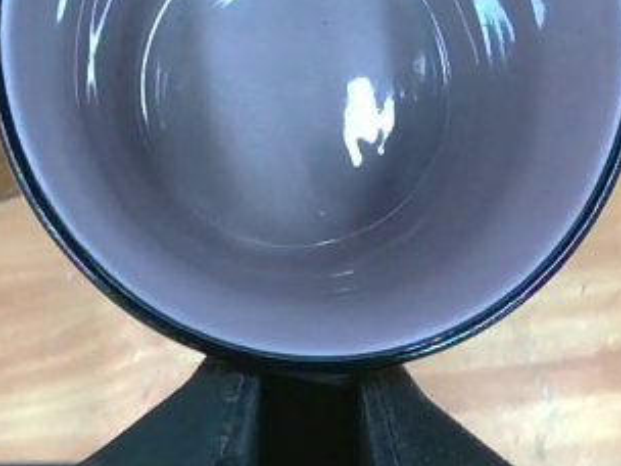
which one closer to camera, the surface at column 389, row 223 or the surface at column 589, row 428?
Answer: the surface at column 389, row 223
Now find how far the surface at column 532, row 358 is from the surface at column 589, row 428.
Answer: roughly 3 centimeters
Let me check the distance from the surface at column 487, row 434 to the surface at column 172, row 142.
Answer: roughly 17 centimeters
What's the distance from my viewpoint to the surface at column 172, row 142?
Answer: roughly 13 centimeters
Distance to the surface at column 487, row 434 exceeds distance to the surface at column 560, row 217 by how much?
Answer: roughly 15 centimeters
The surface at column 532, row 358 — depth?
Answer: roughly 26 centimeters
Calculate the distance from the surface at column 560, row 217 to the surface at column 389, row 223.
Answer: roughly 3 centimeters
